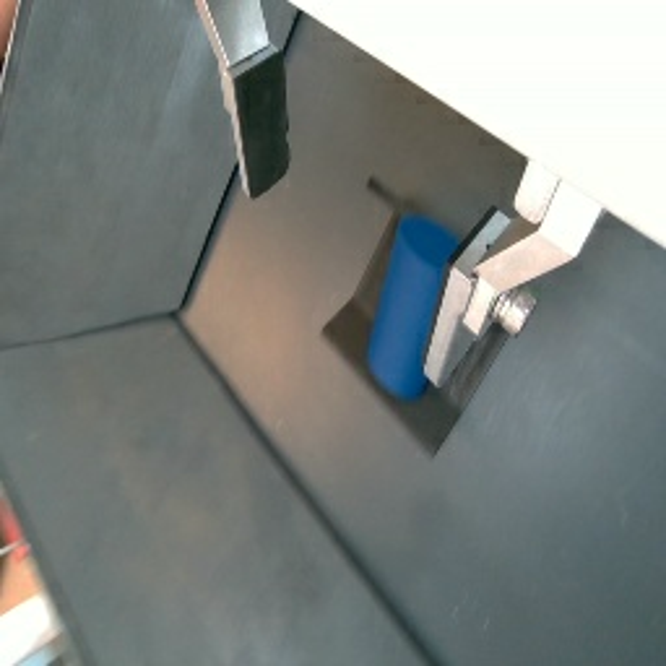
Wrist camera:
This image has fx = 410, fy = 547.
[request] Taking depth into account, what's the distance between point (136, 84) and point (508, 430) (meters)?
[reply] Around 0.406 m
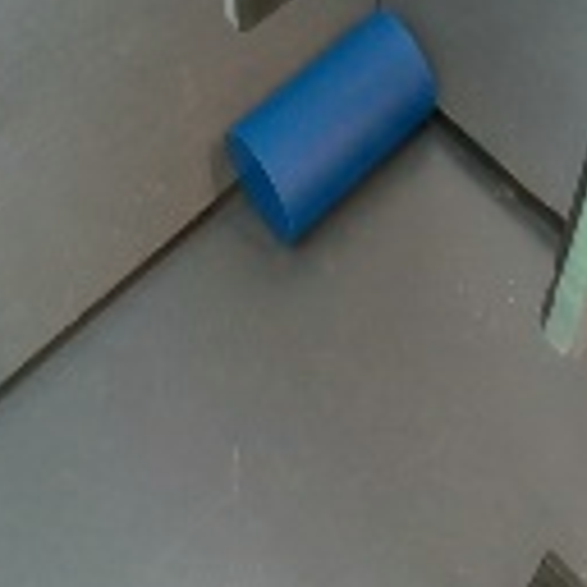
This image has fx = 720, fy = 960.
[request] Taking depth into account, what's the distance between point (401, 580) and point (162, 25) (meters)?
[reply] Around 0.219 m
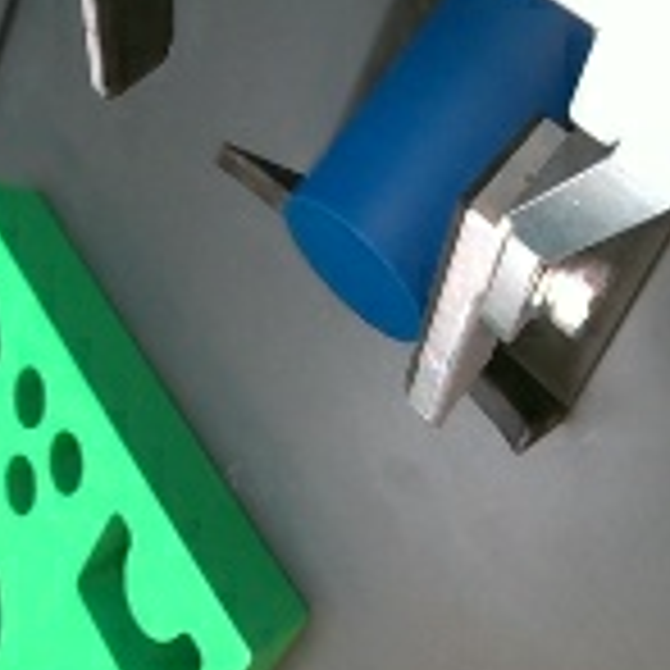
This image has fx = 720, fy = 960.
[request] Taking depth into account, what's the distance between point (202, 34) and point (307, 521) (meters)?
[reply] Around 0.176 m
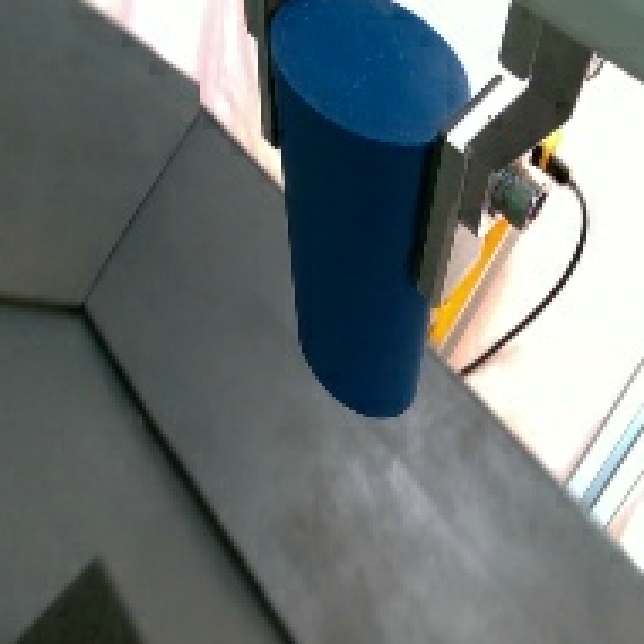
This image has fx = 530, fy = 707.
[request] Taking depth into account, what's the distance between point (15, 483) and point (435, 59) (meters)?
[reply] Around 0.284 m
